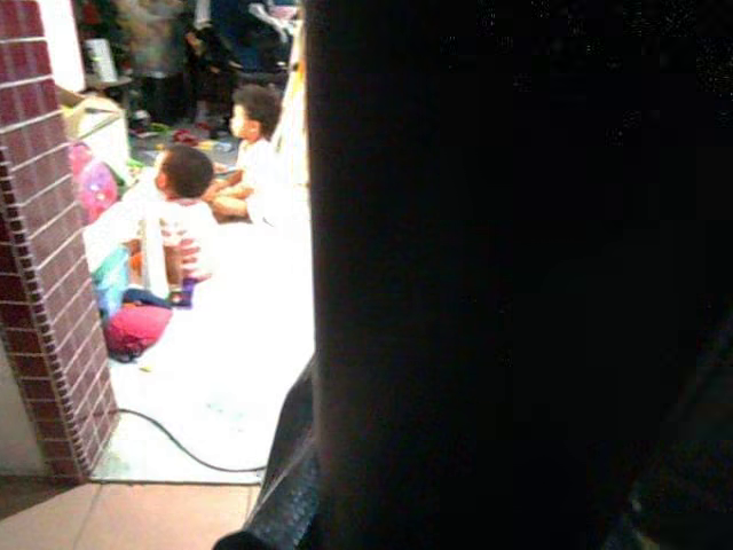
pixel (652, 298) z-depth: 5.9 cm
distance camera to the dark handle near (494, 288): 6.3 cm
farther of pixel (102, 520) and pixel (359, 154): pixel (102, 520)
